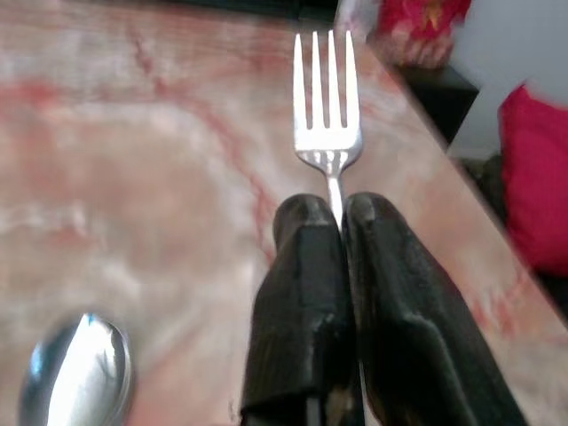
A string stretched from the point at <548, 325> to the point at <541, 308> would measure 1.4 centimetres.
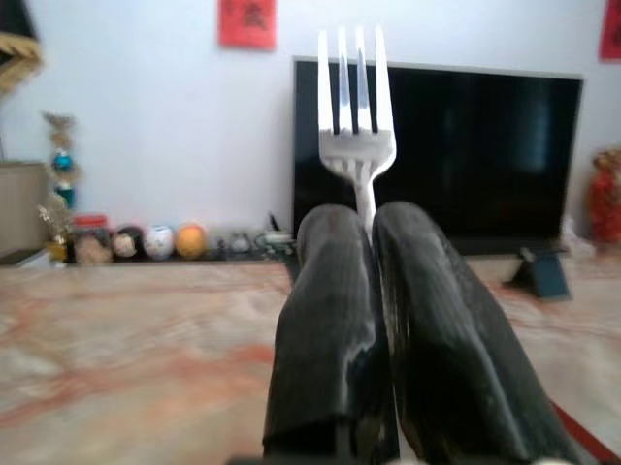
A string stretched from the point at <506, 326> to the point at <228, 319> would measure 50.2 centimetres.
